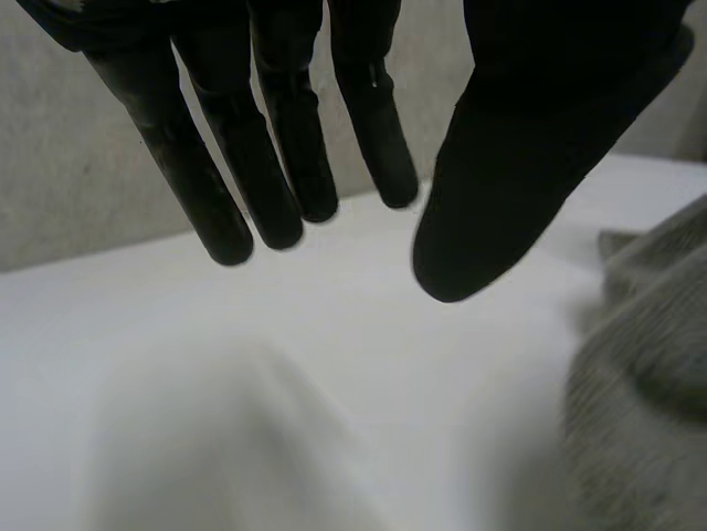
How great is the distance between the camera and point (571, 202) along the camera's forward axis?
0.538m

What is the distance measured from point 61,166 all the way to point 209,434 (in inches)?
15.92

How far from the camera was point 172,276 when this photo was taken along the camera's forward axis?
0.446 meters

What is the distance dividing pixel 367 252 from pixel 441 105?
373 millimetres

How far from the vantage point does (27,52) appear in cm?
44.0

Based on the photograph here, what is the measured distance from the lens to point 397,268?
409 mm

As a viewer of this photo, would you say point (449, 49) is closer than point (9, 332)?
No

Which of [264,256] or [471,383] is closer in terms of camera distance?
[471,383]

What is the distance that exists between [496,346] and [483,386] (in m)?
0.043

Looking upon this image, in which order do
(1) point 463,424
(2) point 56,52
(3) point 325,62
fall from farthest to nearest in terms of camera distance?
1. (3) point 325,62
2. (2) point 56,52
3. (1) point 463,424

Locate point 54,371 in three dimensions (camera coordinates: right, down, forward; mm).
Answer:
(-215, 73, 308)

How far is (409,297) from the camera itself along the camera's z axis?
0.358 meters

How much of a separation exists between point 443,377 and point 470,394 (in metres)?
0.020

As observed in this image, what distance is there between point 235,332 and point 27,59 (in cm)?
37.5

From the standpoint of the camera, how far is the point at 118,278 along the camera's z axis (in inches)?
17.75

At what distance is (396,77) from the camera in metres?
0.645

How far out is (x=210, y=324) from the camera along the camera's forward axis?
352 mm

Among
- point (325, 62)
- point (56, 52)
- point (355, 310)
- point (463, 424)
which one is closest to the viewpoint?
point (463, 424)

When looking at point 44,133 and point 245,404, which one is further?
point 44,133

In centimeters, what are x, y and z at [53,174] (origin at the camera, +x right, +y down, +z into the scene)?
(-33.8, -10.7, 48.3)

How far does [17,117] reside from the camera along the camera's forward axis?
0.453 metres

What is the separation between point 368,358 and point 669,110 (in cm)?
111.3

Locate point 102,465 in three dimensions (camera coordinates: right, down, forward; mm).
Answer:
(-134, 104, 228)
